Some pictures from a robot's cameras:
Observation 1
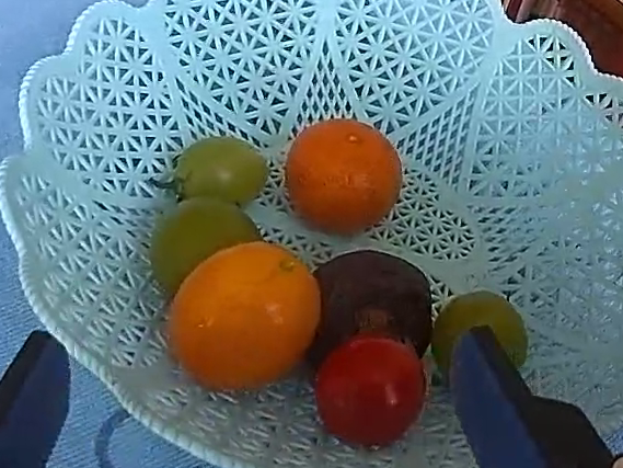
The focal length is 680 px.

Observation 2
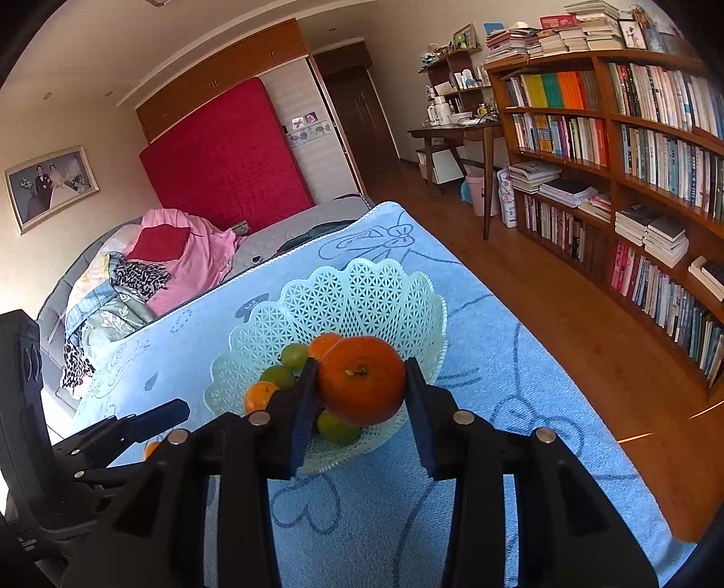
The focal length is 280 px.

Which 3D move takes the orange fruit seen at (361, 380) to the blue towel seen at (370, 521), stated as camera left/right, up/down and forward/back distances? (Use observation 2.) right by 0.7 centimeters, down by 11.2 centimeters and forward by 3.4 centimeters
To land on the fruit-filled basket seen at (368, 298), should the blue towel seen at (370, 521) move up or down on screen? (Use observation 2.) up
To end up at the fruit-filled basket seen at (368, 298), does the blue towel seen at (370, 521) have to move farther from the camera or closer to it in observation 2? farther
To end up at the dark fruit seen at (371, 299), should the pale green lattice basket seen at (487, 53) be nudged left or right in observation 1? left
